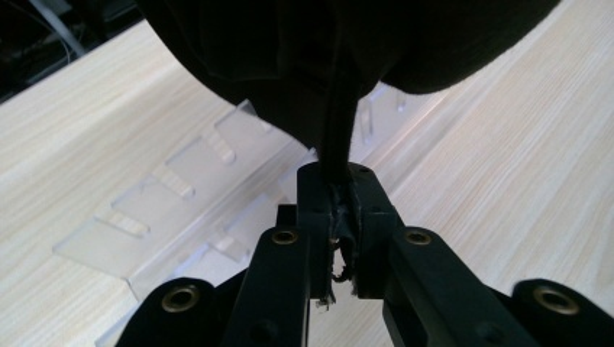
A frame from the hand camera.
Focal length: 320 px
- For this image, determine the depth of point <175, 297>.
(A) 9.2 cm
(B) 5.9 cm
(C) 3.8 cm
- B
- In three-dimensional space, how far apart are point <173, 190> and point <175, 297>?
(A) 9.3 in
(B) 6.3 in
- B
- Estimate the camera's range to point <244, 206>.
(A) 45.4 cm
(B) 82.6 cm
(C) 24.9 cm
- C
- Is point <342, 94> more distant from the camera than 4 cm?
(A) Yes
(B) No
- A
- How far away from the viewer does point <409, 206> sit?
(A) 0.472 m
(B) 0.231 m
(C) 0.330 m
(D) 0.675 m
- B
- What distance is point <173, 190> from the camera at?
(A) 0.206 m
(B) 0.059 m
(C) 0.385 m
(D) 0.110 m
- A
